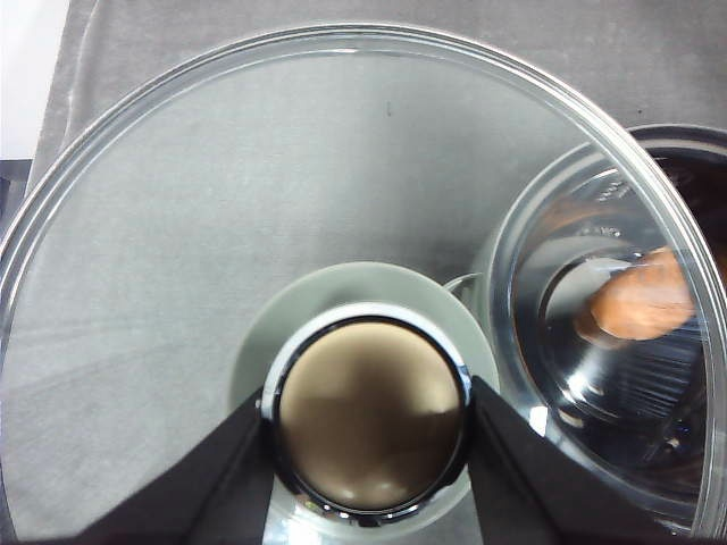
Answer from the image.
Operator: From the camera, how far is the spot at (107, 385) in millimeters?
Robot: 454 mm.
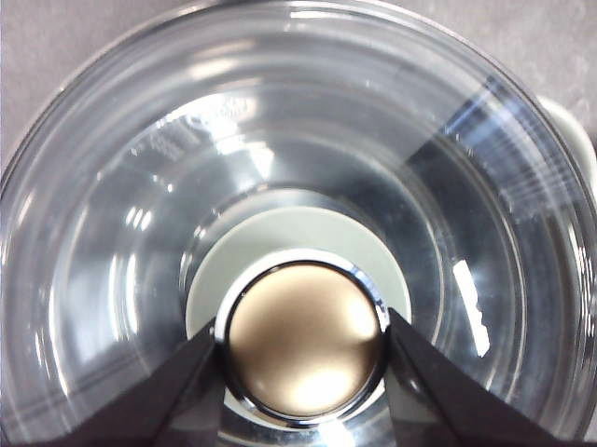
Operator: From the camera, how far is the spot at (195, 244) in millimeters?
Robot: 272 mm.
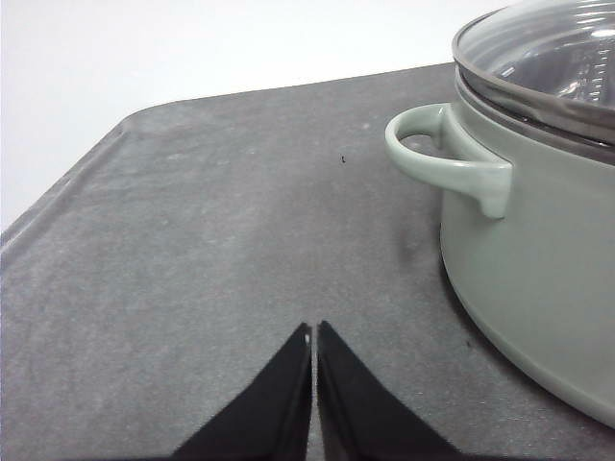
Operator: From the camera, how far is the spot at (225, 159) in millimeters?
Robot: 525 mm.
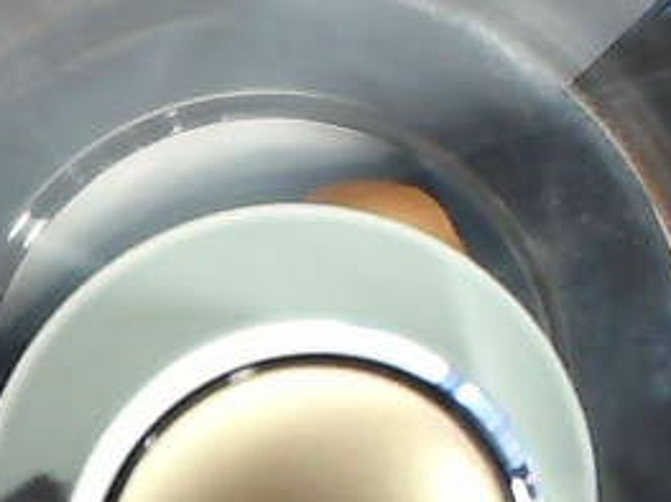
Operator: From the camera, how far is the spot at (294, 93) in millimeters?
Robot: 259 mm.
